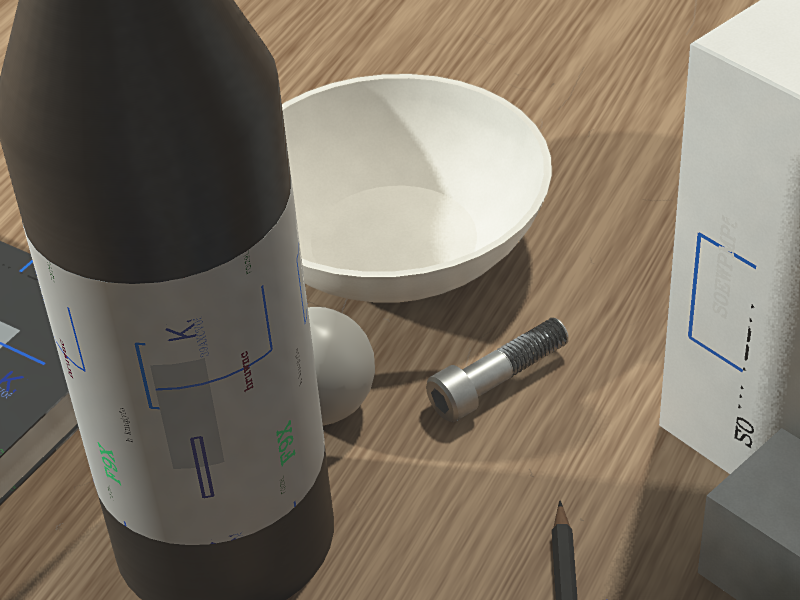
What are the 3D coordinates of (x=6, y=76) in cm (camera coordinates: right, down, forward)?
(-10.1, -5.7, 41.7)

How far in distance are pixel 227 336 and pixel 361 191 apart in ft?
0.796

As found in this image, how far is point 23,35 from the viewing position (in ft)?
1.332

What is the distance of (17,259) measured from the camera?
64.0 cm

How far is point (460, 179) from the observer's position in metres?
0.679

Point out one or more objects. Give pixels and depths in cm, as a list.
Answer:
- bowl (409, 184): 68.6 cm

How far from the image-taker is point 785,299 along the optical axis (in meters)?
0.497

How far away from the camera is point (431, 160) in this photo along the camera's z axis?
2.250 feet

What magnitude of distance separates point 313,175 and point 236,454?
0.724ft

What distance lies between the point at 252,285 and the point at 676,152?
12.04 inches

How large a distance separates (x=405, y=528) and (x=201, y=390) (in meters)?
0.125

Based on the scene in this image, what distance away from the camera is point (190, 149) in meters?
0.408

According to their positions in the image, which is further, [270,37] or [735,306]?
[270,37]

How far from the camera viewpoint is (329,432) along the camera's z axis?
0.591m

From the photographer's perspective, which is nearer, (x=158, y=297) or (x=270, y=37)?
(x=158, y=297)

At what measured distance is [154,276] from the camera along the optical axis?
42.9cm

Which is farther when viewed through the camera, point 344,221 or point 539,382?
point 344,221

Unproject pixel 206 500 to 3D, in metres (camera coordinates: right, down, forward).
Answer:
(-0.059, 0.061, 0.491)
